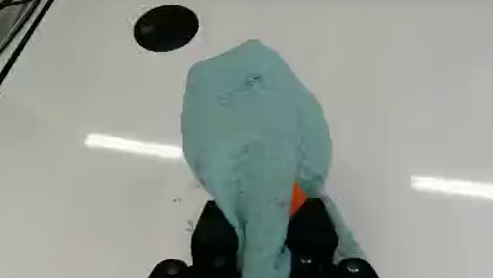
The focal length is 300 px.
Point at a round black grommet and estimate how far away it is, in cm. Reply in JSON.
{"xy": [166, 29], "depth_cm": 39.8}
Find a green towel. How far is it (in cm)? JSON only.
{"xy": [255, 121], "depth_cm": 12.9}
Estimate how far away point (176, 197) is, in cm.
29.2
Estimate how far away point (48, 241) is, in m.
0.273
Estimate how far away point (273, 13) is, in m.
0.407
